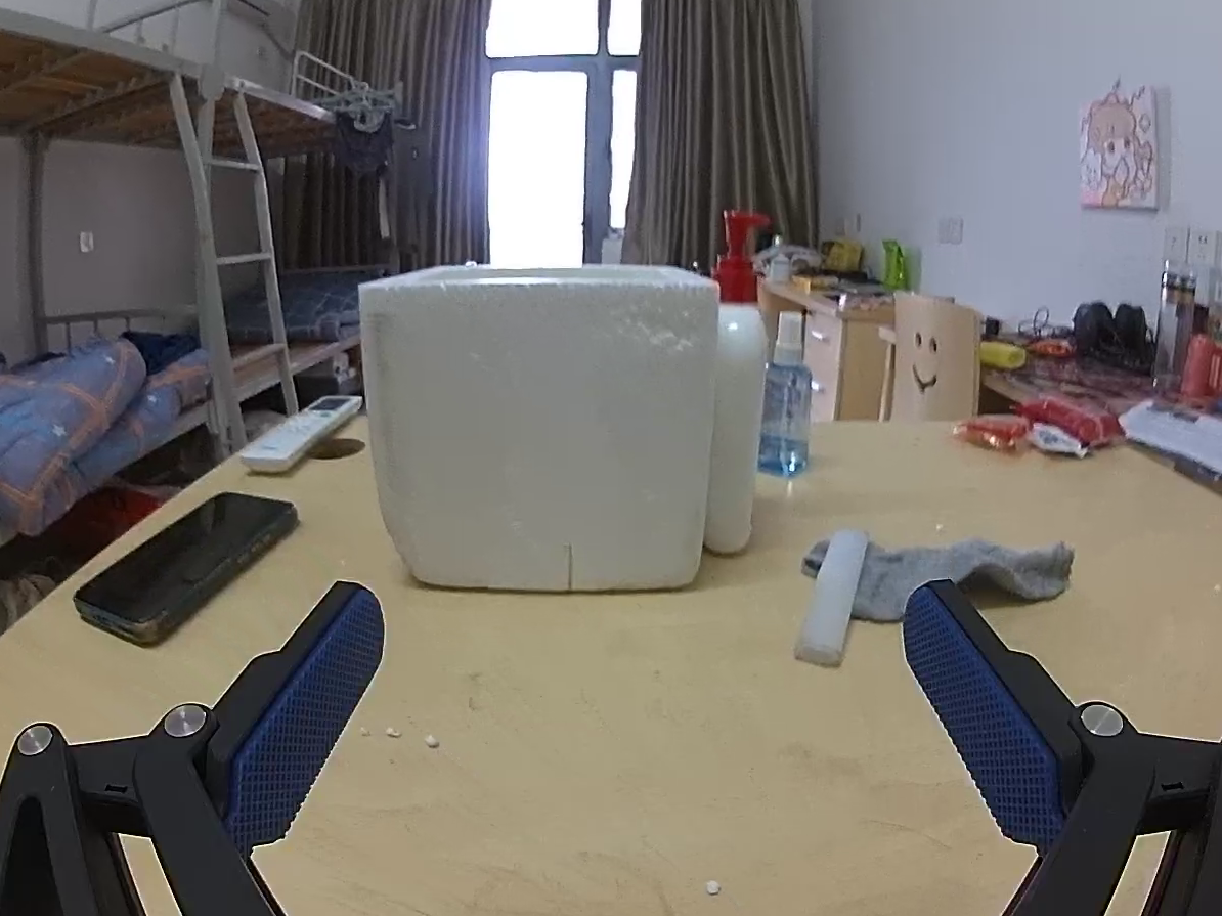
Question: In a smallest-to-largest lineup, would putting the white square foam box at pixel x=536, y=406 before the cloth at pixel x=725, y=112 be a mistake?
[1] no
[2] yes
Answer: [1] no

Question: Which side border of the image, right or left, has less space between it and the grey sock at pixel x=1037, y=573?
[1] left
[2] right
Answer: [2] right

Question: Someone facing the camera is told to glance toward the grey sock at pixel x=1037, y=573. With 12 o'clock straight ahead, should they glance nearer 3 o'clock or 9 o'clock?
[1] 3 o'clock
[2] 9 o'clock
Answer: [2] 9 o'clock

